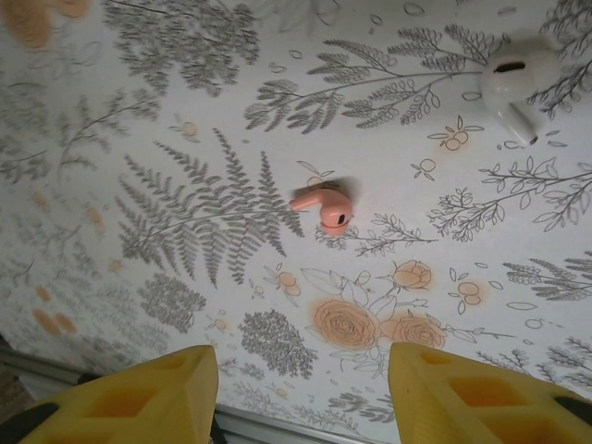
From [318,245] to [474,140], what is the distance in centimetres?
9.0

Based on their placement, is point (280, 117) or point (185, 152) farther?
point (185, 152)

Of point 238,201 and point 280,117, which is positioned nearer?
point 280,117

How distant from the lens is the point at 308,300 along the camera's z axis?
21.5cm

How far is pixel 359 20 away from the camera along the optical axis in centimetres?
13.3

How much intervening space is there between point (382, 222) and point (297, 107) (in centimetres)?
6.5

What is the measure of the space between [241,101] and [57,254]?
0.249 meters

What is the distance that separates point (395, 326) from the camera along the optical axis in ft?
0.650

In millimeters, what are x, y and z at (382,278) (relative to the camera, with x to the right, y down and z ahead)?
(43, 29, 186)

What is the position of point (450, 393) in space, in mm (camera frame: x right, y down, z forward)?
(27, 31, 65)

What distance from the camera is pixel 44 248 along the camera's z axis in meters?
0.315

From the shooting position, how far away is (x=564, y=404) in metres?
0.060

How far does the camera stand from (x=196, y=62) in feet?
0.553

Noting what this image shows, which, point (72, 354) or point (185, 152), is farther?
point (72, 354)

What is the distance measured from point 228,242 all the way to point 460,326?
0.446 feet

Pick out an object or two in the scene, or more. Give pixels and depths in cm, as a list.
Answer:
- white earbud [513,79]: 11.2 cm
- coral earbud [325,205]: 16.6 cm

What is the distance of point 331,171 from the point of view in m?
0.168

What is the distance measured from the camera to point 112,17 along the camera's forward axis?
0.175 m
